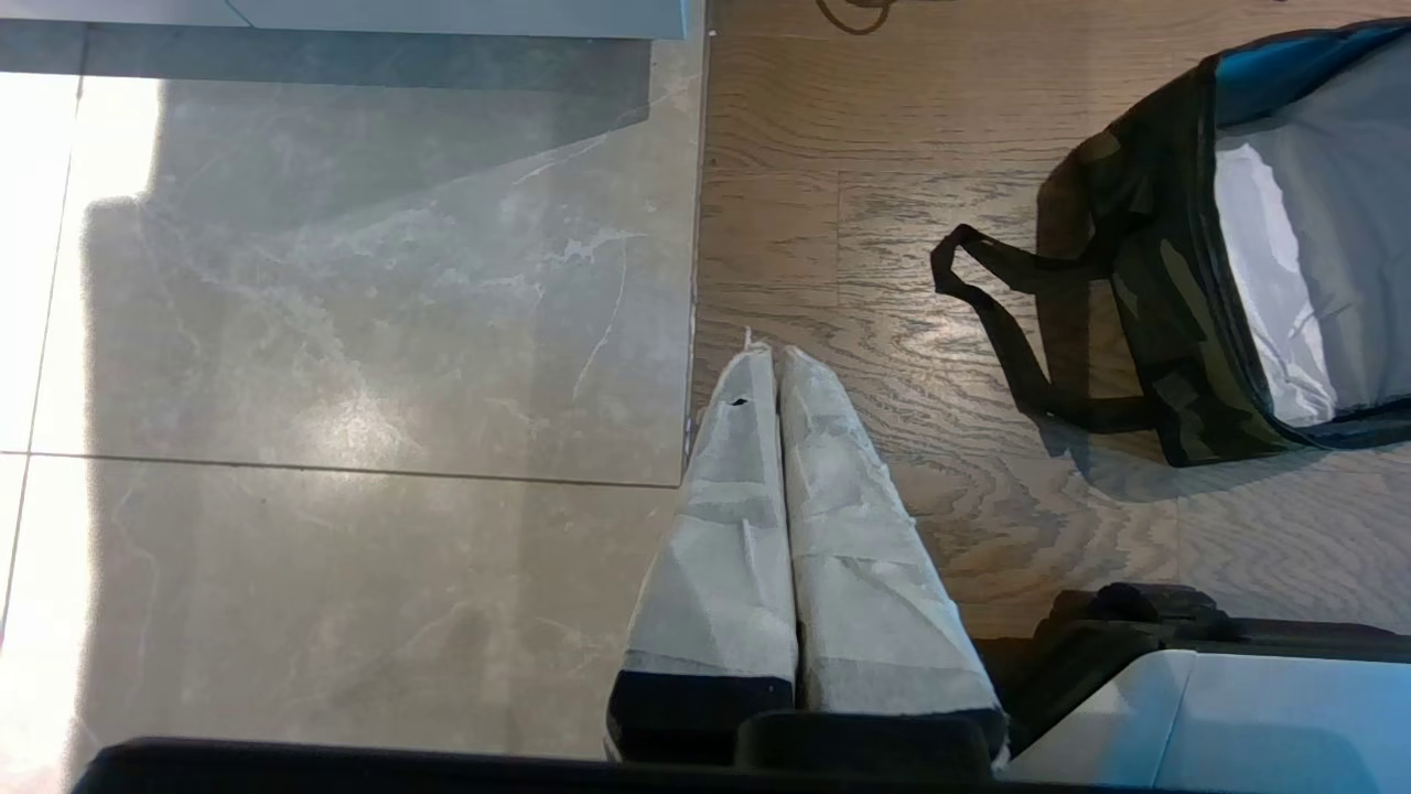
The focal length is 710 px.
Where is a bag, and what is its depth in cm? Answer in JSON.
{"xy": [1247, 174], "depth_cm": 62.3}
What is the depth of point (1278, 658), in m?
0.36
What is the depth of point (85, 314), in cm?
61.7
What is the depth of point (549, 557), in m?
0.59
